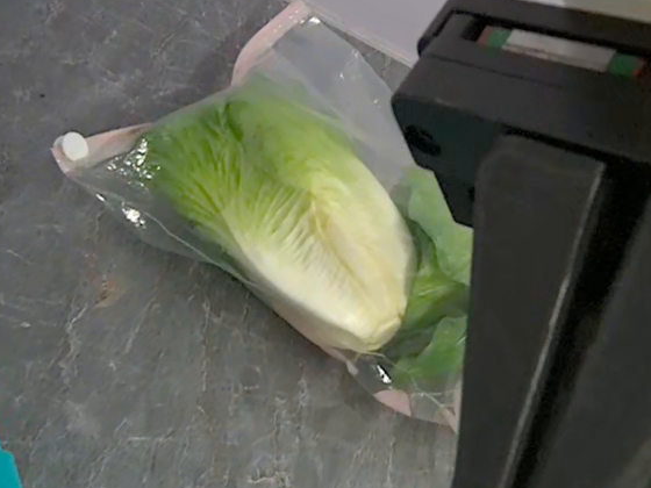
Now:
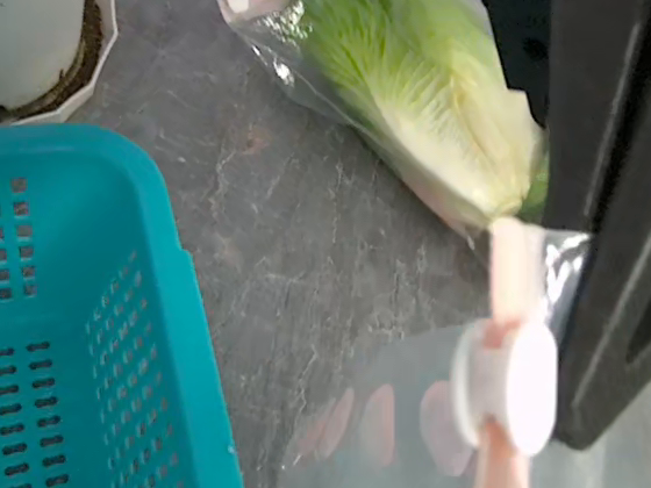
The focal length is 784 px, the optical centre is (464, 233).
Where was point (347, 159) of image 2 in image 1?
[213, 296]
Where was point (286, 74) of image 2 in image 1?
[137, 218]
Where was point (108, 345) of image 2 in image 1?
out of view
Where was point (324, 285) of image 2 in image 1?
[196, 438]
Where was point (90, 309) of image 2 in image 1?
out of view
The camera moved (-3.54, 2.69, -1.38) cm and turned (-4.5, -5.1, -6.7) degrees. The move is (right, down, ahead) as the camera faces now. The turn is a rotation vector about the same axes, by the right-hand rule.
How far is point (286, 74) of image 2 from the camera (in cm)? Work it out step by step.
Same point in image 1: (137, 218)
Lens distortion: small, but non-square pixels can throw off triangulation
Depth by eye ≈ 48.0 cm
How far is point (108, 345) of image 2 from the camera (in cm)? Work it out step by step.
Same point in image 1: out of view, so can't triangulate
Depth by eye ≈ 35.9 cm
